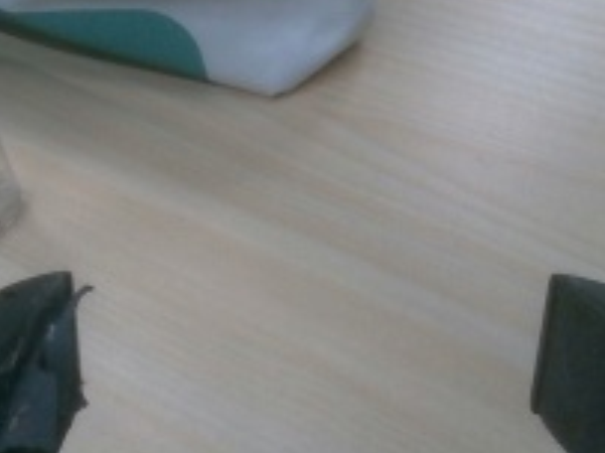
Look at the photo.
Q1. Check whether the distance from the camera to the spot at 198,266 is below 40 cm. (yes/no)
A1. Yes

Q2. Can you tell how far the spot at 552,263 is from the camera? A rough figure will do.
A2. 18 cm

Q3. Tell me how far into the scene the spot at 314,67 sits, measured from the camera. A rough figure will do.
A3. 22 cm

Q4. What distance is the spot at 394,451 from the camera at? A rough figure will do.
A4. 14 cm

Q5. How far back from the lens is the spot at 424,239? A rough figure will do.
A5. 18 cm

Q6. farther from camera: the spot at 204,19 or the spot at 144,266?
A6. The spot at 204,19

